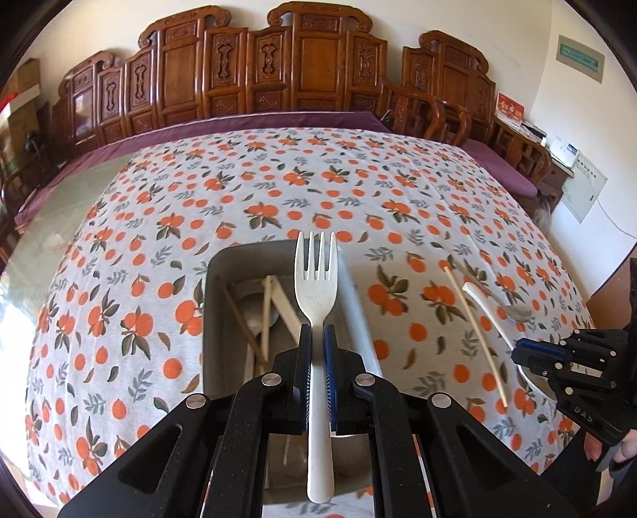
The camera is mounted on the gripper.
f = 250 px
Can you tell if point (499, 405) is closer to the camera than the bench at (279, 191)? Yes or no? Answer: yes
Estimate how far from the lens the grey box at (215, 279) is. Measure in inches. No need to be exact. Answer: 8 in
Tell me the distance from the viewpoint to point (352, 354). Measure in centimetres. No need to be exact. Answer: 10 cm
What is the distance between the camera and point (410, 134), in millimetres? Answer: 826 mm
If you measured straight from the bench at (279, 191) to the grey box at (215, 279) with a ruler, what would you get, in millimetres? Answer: 208 mm
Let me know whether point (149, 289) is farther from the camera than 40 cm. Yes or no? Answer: no
